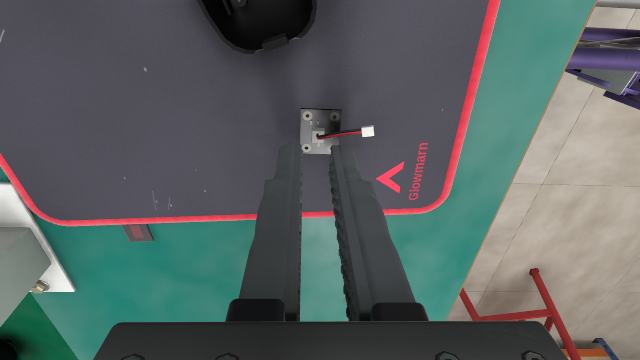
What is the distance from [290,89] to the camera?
164 mm

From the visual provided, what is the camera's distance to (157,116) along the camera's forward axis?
16.9 cm

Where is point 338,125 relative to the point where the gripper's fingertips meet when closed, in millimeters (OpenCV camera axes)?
(12, -18, 6)

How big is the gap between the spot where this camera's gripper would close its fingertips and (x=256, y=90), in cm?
4.5

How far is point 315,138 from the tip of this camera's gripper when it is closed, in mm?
13

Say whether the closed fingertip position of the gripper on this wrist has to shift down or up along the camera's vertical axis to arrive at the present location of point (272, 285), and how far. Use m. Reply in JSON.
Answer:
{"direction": "down", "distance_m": 0.036}

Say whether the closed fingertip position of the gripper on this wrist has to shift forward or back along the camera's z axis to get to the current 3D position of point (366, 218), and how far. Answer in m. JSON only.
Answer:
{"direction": "back", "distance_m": 0.060}

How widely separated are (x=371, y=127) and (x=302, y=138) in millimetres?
43

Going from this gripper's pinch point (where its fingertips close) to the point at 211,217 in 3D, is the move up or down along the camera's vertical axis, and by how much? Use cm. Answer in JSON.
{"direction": "down", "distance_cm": 3.4}

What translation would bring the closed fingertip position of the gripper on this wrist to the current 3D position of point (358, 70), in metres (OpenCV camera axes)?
(0.021, -0.043, -0.008)

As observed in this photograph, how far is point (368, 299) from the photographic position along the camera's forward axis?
0.262 feet

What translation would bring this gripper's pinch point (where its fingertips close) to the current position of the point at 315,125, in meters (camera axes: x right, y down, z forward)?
(0.000, -0.018, 0.006)

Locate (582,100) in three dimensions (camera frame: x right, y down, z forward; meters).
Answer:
(0.780, -0.236, 0.980)

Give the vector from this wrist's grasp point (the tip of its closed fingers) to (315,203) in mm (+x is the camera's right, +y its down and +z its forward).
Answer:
(-1, 25, 38)

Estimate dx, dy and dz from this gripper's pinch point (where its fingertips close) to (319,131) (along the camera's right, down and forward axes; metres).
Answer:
(0.002, -0.015, 0.003)

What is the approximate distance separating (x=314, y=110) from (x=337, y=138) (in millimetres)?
20

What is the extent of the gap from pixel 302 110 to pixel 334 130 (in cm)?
2.0

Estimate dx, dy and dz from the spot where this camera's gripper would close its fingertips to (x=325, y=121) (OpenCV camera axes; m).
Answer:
(0.005, -0.020, 0.005)

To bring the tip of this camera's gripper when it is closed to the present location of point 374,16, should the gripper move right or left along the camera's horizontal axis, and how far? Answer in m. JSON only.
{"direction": "right", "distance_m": 0.026}

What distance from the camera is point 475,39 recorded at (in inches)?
6.03
